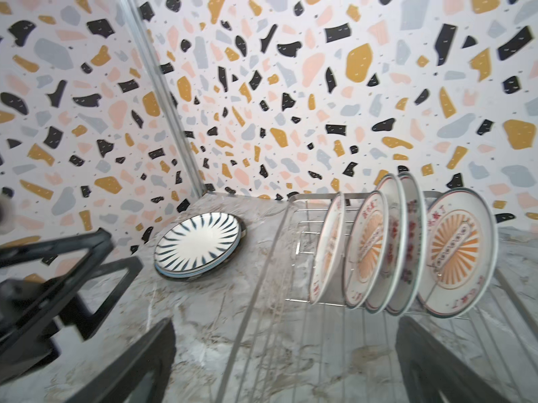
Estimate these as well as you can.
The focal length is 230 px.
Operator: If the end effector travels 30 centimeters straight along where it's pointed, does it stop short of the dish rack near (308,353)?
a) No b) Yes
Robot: a)
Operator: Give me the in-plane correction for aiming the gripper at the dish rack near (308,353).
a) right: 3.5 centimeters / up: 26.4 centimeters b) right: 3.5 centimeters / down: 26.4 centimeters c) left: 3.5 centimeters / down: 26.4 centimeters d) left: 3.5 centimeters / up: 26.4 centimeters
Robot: b)
